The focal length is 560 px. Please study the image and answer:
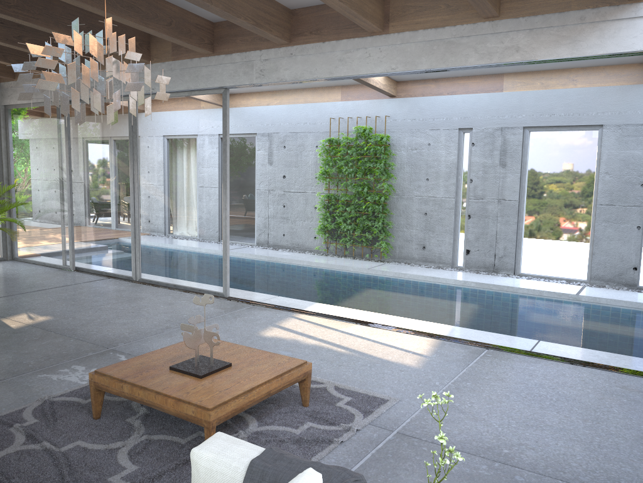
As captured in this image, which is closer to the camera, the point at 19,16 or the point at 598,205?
the point at 19,16

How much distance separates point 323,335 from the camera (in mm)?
5844

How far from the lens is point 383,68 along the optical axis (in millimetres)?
5781

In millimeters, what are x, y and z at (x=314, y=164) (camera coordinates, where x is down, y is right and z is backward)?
(-1577, -148, -11414)

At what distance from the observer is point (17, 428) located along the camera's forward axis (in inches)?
142

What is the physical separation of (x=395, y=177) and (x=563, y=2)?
563 cm

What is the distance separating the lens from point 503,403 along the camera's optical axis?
4202mm

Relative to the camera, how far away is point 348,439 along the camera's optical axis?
11.8ft

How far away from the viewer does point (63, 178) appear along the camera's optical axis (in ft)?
29.7

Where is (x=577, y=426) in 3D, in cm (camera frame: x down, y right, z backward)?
(127, 177, -385)

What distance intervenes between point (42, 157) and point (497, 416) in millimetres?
8395

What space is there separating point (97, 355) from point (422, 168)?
6.82m

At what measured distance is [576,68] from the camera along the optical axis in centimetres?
874

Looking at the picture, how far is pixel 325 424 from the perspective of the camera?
378 centimetres

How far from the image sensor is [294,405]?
407 centimetres

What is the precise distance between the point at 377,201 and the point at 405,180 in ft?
2.16

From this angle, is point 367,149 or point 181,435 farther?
point 367,149

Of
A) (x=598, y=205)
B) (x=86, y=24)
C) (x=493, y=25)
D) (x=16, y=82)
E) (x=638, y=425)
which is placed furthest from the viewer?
(x=16, y=82)

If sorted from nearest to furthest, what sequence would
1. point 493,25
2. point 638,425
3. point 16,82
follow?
point 638,425
point 493,25
point 16,82

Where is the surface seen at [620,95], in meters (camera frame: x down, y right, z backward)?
(-2.19, 4.49, -8.36)

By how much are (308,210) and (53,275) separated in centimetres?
501

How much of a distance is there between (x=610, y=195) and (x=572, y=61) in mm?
2106
